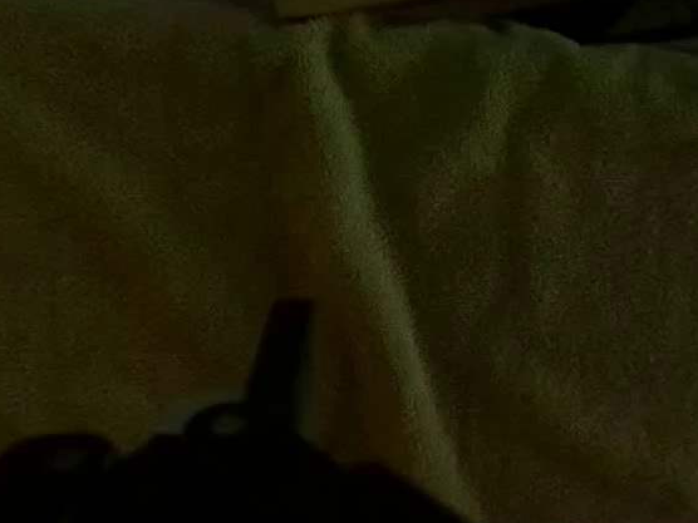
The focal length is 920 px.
[request] what's the real distance point [634, 413] to the tan towel at [578, 253]
Round it.
[reply] Straight line: 0.09 m.
[request] Please report the distance between the lens and the tan towel at [578, 253]. Round it.
[reply] 0.50 m.
[request] I want to know how far point [170, 210] is from the camera. Round it.
[reply] Maybe 0.52 m.
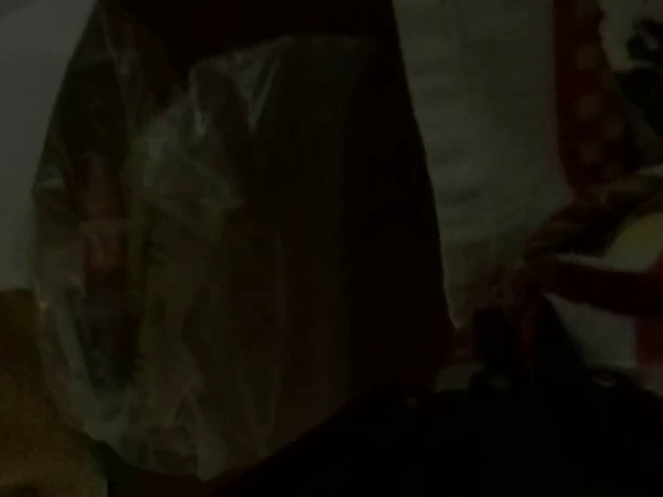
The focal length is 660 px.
[request] what's the real distance point [522, 200] to point [9, 235]
Round it.
[reply] Straight line: 0.14 m.
[request] Please report the distance between the lens and point [482, 119]. Round it.
[reply] 0.17 m.
[request] I want to know how far point [337, 120] is from the camera. Round it.
[reply] Maybe 0.20 m.
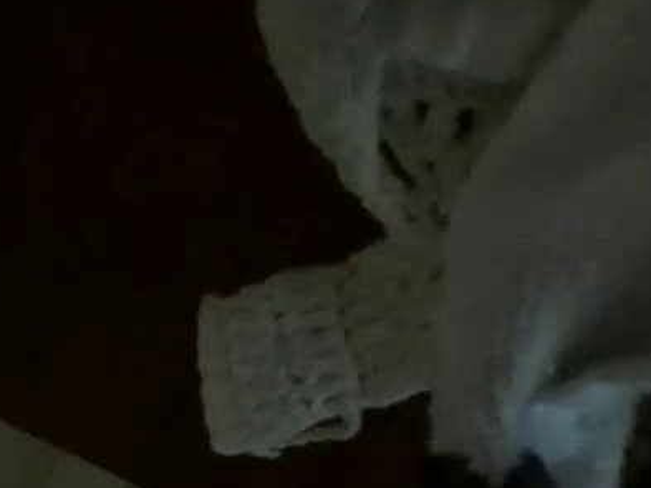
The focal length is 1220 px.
[request] what's the real distance the knitted white strip at [282, 368] to point [65, 62]
Round it.
[reply] Straight line: 0.10 m.
[request] Please report the distance between the lens and point [274, 52]. Round it.
[reply] 0.23 m.
[request] I want to know how far point [338, 361] is from the camera. Round it.
[reply] Maybe 0.32 m.
